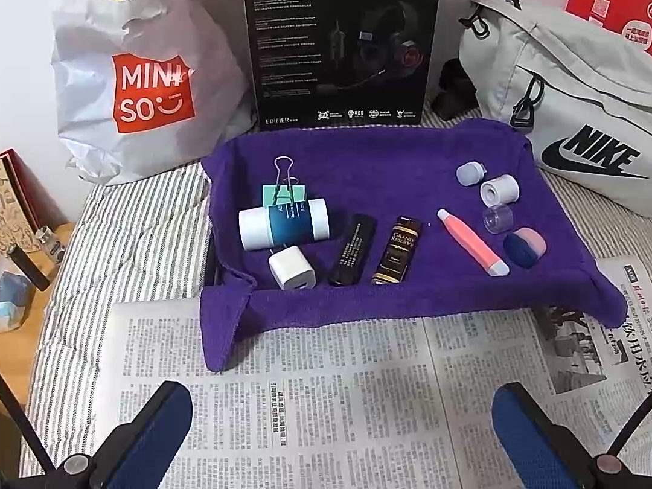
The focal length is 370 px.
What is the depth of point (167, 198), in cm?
37.4
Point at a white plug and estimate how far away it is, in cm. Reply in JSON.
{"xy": [292, 269], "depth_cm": 28.4}
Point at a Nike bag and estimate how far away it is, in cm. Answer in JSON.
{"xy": [602, 109], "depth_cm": 31.4}
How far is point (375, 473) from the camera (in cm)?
22.3
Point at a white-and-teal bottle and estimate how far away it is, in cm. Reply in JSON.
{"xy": [283, 224], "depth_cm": 30.2}
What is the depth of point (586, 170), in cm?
36.5
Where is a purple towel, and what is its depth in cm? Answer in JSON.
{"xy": [384, 157], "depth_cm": 39.0}
